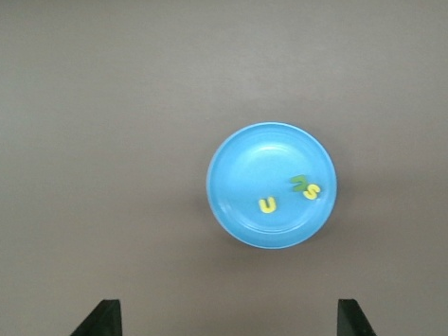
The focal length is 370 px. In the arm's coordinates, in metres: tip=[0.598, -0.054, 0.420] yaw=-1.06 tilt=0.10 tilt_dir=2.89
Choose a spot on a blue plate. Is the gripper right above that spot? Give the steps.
Blue plate: at (249, 164)
Going straight down, the gripper lands at: (265, 166)
Offset right in the image ≈ -0.026 m
Offset up in the image ≈ 0.003 m
Image right, in the arm's axes = (cos(yaw), sin(yaw)) = (cos(-1.06), sin(-1.06)) = (0.489, -0.872)
Image up, in the arm's axes = (-sin(yaw), cos(yaw)) = (0.872, 0.489)
Move = offset right · image right + offset up · image up = -0.026 · (0.489, -0.872) + 0.003 · (0.872, 0.489) = (-0.010, 0.024) m
New position = tip + move = (0.598, -0.054) + (-0.010, 0.024) = (0.588, -0.030) m
Distance to move = √((-0.010)² + 0.024²) = 0.026 m
Lined up (within 0.02 m)? 0.026 ≥ 0.02, so no
